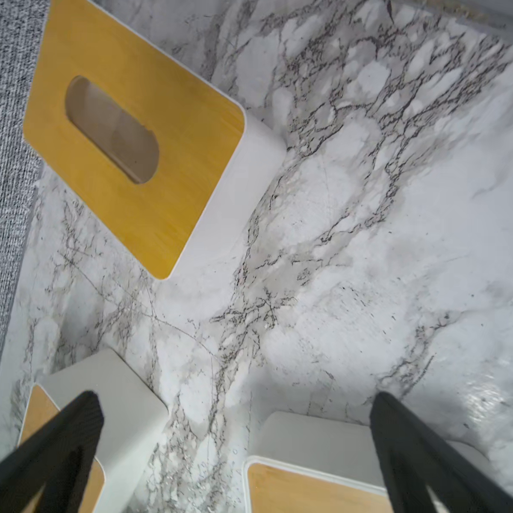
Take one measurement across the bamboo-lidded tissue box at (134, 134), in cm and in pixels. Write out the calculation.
Actual span ≈ 12.8 cm
Edge pixels: (86, 204), (182, 65)
Span in the image = √((182 − 86)² + (204 − 65)²) = 169 px
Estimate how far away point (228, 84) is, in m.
0.275
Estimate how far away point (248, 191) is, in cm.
23.2
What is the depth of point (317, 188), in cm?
24.7
